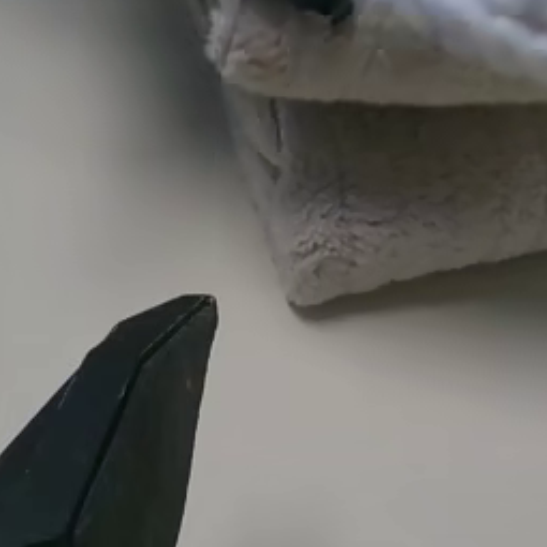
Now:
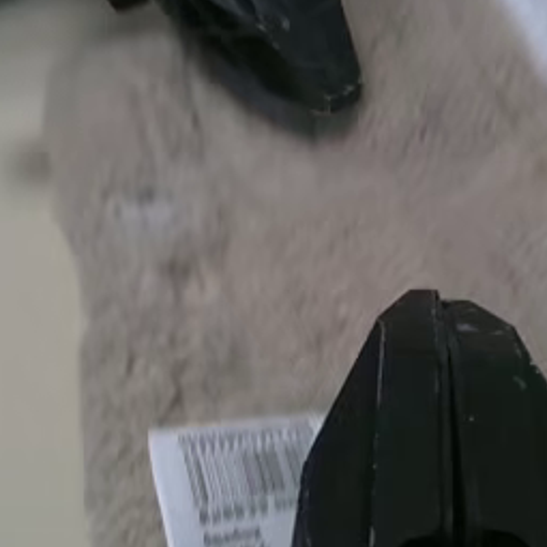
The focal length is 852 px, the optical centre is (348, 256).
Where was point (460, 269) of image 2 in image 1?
hidden
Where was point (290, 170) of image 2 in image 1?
out of view
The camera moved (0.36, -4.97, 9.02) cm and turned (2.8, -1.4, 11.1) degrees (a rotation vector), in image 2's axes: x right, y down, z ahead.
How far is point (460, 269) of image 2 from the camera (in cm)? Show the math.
Match in image 1: hidden, so can't triangulate
Depth ≈ 16.0 cm
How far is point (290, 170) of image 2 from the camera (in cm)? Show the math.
Match in image 1: out of view, so can't triangulate
Depth ≈ 18.0 cm
